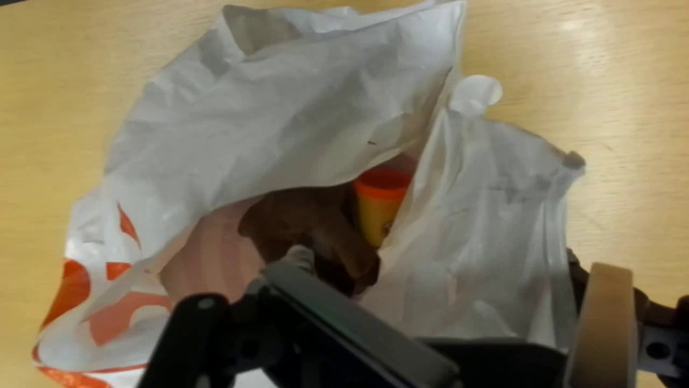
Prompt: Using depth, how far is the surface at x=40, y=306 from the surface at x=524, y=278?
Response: about 22.8 inches

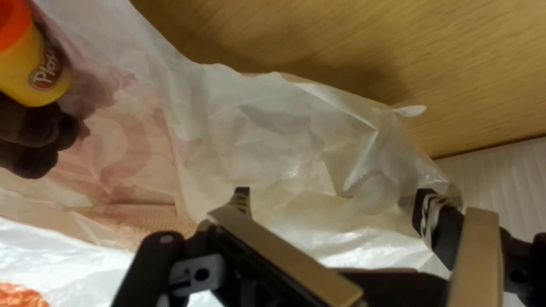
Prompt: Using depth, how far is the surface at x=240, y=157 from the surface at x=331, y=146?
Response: about 2.8 inches

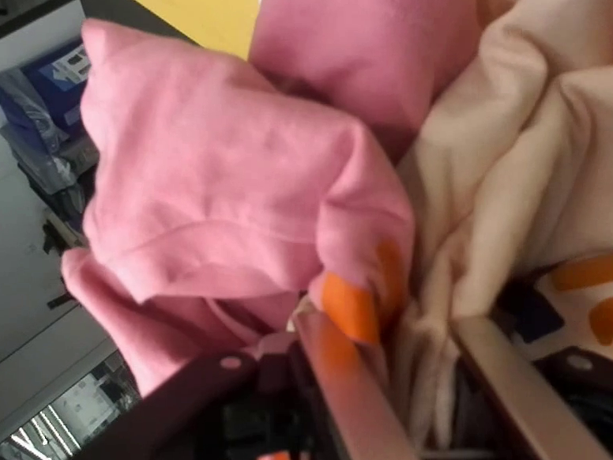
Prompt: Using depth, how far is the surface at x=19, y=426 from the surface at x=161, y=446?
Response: about 162.7 inches

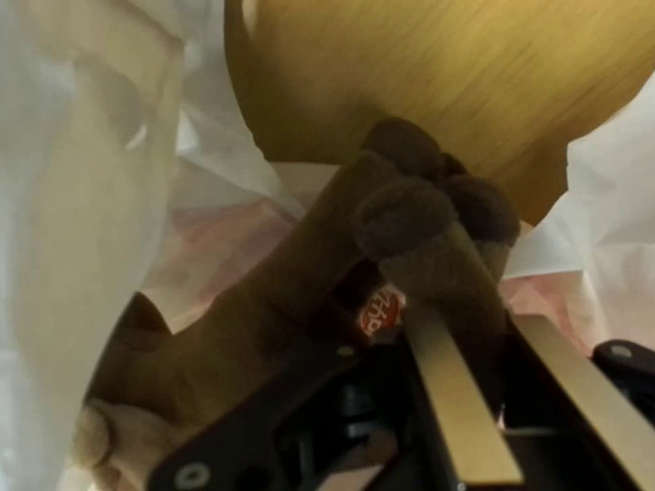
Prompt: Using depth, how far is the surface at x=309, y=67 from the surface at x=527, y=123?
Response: about 3.4 inches

